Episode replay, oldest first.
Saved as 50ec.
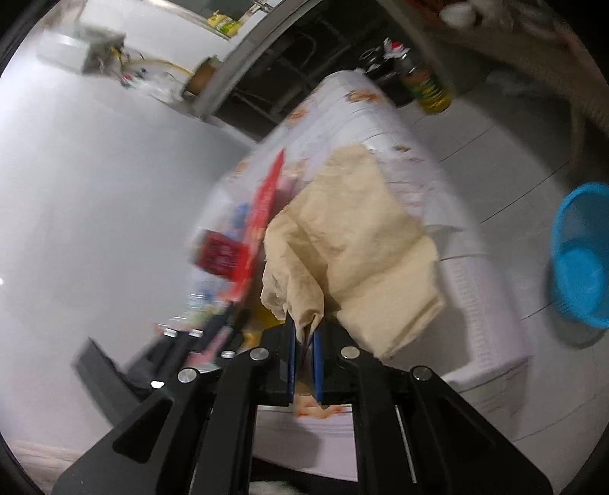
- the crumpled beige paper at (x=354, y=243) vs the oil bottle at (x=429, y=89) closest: crumpled beige paper
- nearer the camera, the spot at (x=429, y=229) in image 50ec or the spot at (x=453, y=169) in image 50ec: spot at (x=429, y=229) in image 50ec
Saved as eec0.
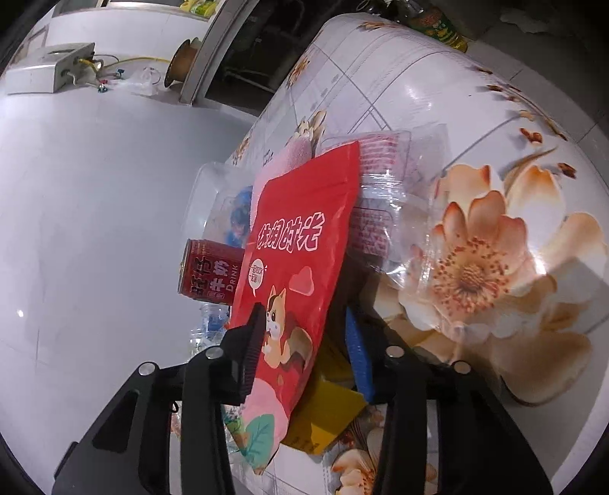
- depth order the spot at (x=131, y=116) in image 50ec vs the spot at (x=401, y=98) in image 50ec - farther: spot at (x=401, y=98) in image 50ec
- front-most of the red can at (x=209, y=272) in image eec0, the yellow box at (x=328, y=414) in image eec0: yellow box
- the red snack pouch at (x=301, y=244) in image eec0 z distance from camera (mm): 138
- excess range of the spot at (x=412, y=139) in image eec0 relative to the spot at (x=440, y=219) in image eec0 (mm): 23
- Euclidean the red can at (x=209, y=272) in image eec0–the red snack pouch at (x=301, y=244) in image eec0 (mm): 111
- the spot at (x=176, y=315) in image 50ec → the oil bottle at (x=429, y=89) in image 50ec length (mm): 1194
